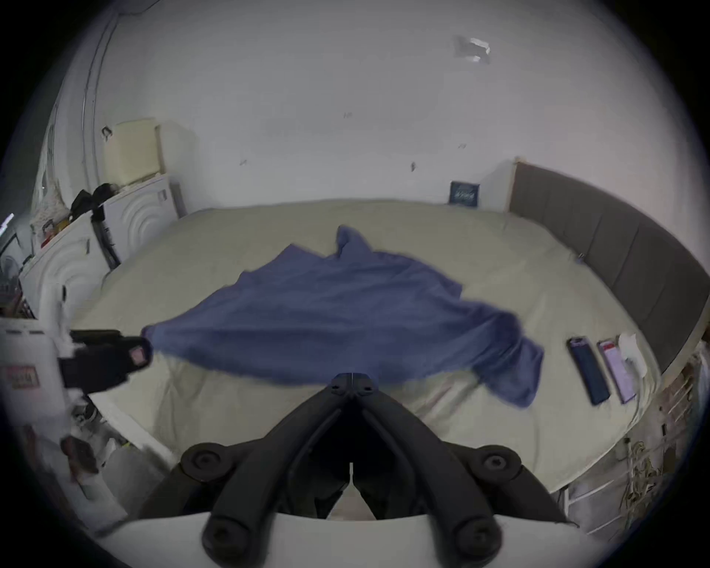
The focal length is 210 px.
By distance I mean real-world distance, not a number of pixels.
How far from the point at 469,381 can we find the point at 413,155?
42.76 inches

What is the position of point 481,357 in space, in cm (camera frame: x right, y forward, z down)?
(17.9, 25.3, 10.4)

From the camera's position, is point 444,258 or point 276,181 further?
point 276,181

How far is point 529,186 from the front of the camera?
0.721m

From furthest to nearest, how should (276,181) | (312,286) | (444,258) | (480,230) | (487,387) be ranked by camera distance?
(276,181)
(480,230)
(444,258)
(312,286)
(487,387)

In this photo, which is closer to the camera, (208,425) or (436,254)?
(208,425)

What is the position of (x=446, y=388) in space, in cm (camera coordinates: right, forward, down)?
(11.8, 23.3, 13.4)

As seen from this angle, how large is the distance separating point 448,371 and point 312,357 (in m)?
0.183

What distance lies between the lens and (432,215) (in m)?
0.805

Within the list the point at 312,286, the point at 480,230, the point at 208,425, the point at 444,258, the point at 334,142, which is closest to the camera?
the point at 208,425

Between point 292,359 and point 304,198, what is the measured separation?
3.537ft

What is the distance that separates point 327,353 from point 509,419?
0.262m

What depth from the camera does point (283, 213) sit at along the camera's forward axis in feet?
2.842

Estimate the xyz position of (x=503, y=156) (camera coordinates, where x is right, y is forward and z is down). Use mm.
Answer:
(842, 848, -722)

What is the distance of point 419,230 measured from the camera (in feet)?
2.144

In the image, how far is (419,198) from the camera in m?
1.077

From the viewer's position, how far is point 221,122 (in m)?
0.846

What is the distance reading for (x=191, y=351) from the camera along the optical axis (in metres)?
0.252

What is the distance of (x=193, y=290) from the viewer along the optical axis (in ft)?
1.341

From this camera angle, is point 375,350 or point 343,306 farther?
point 343,306

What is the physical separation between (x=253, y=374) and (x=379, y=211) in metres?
0.770

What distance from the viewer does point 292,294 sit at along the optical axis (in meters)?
0.369

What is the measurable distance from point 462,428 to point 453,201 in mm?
1165
